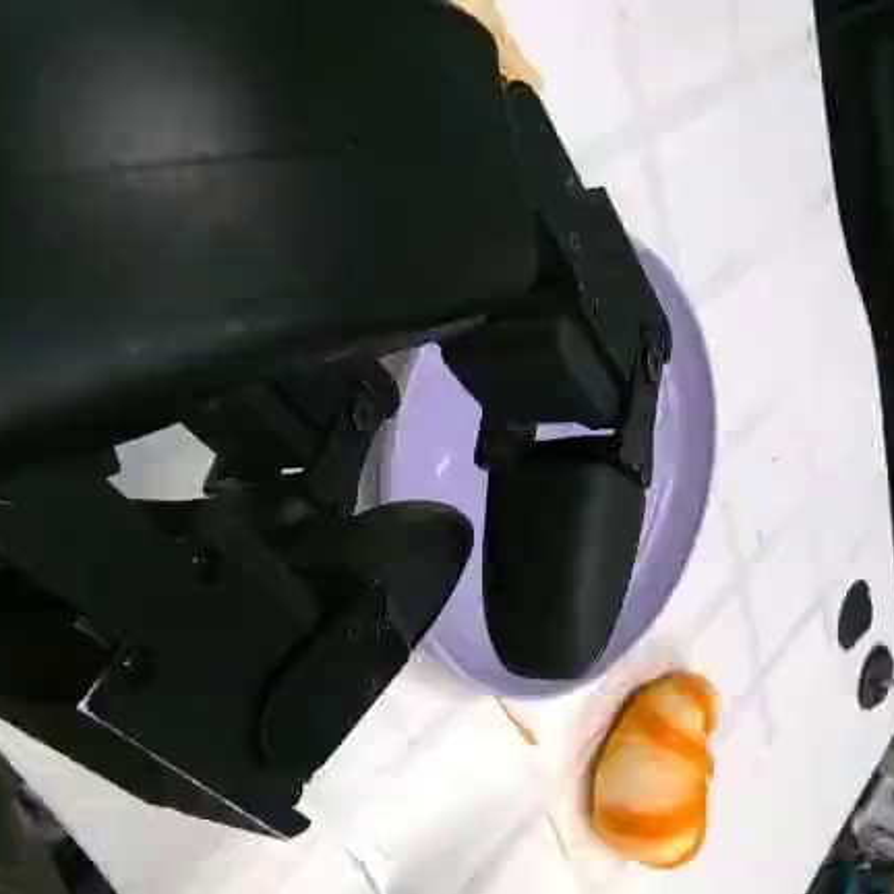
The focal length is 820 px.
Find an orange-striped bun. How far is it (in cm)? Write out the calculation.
Pixel: (652, 768)
Edge pixels: (644, 863), (658, 675)
Apparent span = sqrt((658 - 644)^2 + (863 - 675)^2) = 189 px
Actual span: about 9.5 cm
Distance = focal length * actual span / apparent span = 820 * 9.5 / 189 = 41.2 cm
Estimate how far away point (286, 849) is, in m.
0.293
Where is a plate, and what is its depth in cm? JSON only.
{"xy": [683, 443], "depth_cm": 40.5}
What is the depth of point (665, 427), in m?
0.405
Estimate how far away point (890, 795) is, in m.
2.094
